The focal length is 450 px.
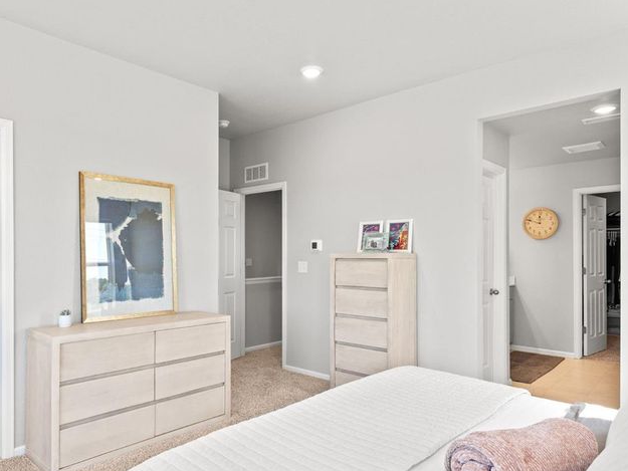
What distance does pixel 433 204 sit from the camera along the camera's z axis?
3824 millimetres

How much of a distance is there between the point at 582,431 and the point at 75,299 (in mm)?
2798

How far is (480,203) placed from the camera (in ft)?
12.0

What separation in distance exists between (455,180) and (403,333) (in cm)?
128

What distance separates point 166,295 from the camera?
3.33 meters

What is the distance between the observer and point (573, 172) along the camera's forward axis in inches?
232

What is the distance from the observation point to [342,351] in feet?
12.5

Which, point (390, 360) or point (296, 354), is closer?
point (390, 360)

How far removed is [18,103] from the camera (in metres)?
2.66

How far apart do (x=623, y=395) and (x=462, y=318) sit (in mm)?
1067

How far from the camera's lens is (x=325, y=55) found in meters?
3.23

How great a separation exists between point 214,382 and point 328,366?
1.54 meters

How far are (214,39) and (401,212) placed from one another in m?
2.05

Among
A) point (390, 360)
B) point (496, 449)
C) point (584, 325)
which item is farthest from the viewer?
point (584, 325)

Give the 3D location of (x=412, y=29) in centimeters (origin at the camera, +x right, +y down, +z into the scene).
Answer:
(59, -126, 291)

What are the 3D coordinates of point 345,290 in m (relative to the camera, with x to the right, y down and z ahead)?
(0.25, 0.47, 3.83)

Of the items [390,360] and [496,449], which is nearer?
[496,449]

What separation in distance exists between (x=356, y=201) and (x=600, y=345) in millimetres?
4160

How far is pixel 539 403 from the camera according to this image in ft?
6.60

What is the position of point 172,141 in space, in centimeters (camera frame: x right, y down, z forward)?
(-113, -74, 352)

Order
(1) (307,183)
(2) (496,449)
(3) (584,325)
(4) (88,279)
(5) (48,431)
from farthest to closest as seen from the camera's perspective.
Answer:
(3) (584,325)
(1) (307,183)
(4) (88,279)
(5) (48,431)
(2) (496,449)

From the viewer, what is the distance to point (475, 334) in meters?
3.56

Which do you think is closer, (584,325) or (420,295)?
(420,295)
